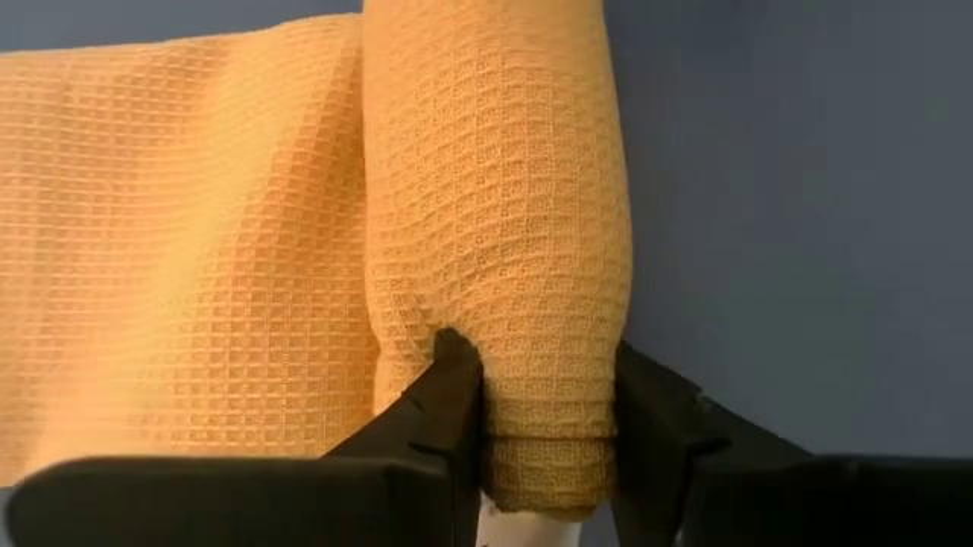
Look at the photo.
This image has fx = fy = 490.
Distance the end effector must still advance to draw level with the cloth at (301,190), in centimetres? Something like 2.1 cm.
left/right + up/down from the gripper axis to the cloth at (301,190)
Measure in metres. Go 0.056 m to the left and 0.035 m up.
